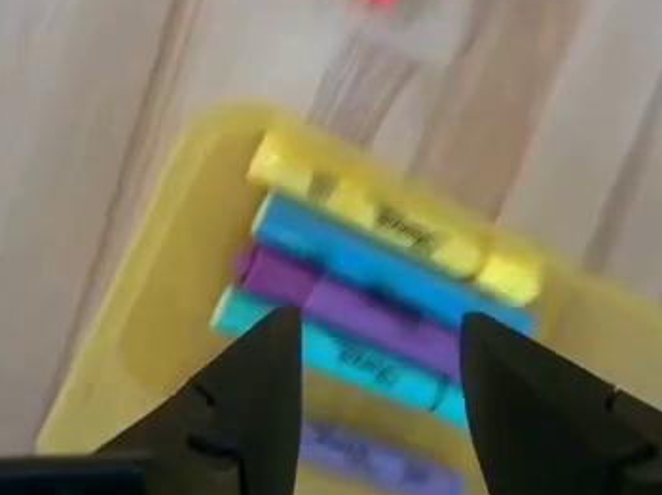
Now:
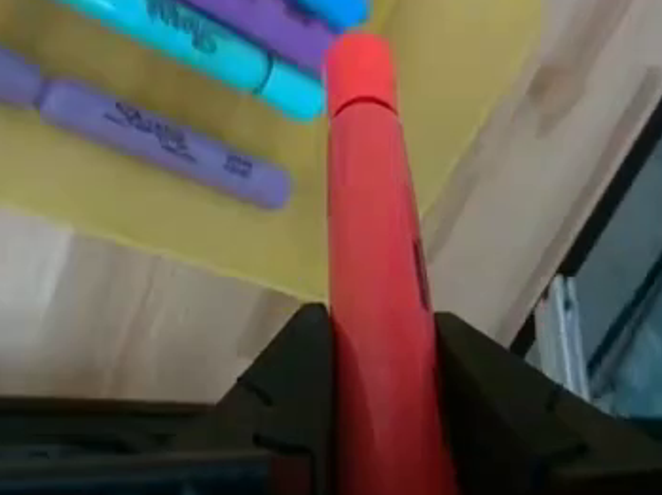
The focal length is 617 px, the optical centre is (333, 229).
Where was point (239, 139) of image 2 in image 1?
[419, 447]
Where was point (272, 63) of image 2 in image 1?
[444, 387]
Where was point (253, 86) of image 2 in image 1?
[428, 406]
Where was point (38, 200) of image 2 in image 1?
out of view
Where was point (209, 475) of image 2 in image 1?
on the gripper
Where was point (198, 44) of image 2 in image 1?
[381, 379]
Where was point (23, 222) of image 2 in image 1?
out of view
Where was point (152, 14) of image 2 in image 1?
[343, 360]
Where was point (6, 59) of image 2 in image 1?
hidden
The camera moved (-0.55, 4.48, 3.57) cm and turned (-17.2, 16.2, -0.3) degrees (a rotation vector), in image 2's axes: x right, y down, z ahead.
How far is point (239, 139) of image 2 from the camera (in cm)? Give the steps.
Same point in image 1: (419, 447)
Lens distortion: small
Corrected for the turn = (419, 447) rotated by (17.2, -16.2, 0.3) degrees = (242, 252)
Shift in y = 252 - 139 = 113 px
Pixels from centre = 252 - 229 = 23 px
Depth = (focal length * move down - pixels from centre * move ahead) / shift = (617 * 4.48 - 23 * 3.57) / 113 = (2764.16 - 82.11) / 113 = 2682.05 / 113 = 23.7 cm
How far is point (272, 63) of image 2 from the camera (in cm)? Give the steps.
Same point in image 1: (444, 387)
Lens distortion: small
Corrected for the turn = (444, 387) rotated by (17.2, -16.2, 0.3) degrees = (266, 197)
Shift in y = 197 - 63 = 134 px
Pixels from centre = 197 - 229 = -32 px
Depth = (focal length * move down - pixels from centre * move ahead) / shift = (617 * 4.48 - (-32) * 3.57) / 134 = (2764.16 - (-114.24)) / 134 = 2878.4 / 134 = 21.5 cm
